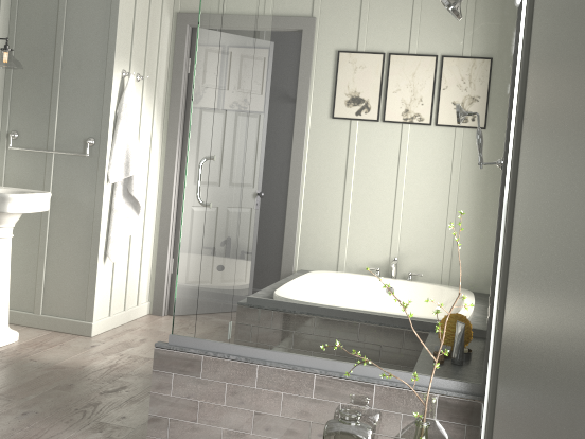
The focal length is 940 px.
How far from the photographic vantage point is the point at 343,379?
11.7 feet

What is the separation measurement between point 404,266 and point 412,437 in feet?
2.00

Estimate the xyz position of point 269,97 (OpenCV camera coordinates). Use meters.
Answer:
(-0.09, -0.47, 3.60)

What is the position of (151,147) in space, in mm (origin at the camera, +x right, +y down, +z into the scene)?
(-983, -499, 6477)

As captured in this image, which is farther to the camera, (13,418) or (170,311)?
(170,311)

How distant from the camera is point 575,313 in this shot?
439 mm

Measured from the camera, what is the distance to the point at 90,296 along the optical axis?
579cm

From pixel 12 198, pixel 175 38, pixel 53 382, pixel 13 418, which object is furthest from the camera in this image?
pixel 175 38

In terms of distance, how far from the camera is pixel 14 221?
529 cm

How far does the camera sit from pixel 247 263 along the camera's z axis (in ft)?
12.0

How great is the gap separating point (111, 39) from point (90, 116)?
494mm

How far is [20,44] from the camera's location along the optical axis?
581 cm

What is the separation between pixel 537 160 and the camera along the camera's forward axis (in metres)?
1.04

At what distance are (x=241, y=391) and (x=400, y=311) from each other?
0.68 metres

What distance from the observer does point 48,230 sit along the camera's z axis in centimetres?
583

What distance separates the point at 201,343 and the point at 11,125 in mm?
2823

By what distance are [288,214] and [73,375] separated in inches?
73.3

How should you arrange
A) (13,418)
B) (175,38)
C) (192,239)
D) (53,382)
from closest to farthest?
1. (192,239)
2. (13,418)
3. (53,382)
4. (175,38)

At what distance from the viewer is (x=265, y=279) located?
3.64 m

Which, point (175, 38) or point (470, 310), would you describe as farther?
point (175, 38)

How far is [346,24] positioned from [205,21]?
1.81ft

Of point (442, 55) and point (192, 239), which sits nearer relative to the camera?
point (442, 55)

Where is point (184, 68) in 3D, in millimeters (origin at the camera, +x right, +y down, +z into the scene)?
(-766, -1086, 6666)
